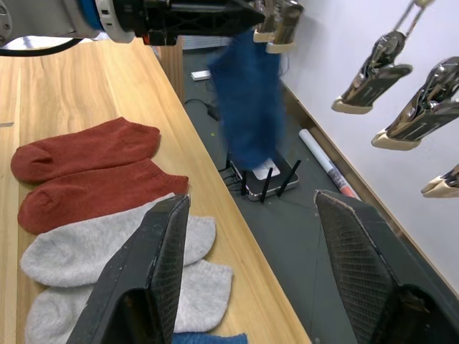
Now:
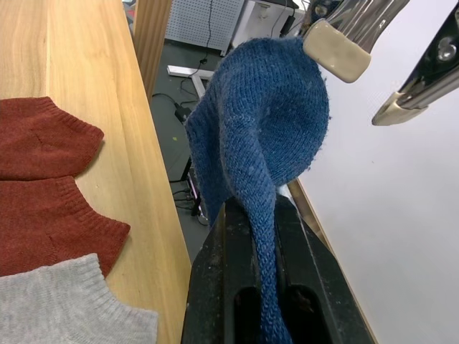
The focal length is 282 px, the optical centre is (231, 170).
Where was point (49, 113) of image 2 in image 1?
[125, 125]
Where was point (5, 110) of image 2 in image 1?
[101, 130]
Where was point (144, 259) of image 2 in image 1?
[200, 193]
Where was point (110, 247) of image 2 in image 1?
[179, 189]
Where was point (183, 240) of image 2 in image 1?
[222, 181]
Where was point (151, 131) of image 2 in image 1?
[188, 122]
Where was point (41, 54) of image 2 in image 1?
[108, 92]
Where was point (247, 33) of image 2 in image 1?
hidden
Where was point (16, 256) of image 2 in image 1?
[133, 201]
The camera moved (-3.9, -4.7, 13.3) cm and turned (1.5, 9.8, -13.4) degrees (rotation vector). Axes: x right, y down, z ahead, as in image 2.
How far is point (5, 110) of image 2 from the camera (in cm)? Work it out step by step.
Match in image 1: (101, 130)
Lens distortion: too large to triangulate
Estimated depth ≈ 25.4 cm
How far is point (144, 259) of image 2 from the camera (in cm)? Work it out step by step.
Match in image 1: (200, 193)
Lens distortion: small
Without the rotation = (200, 193) rotated by (-1.5, -9.8, 13.4) degrees = (144, 187)
Parallax in y = 187 − 259 = -72 px
Pixels from centre = 187 − 170 = 17 px
Depth = (focal length × move down − pixels from centre × move ahead) / parallax = (282 × (-4.7) − 17 × 13.3) / (-72) = (-1325.4 − 226.1) / (-72) = -1551.5 / (-72) = 21.5 cm
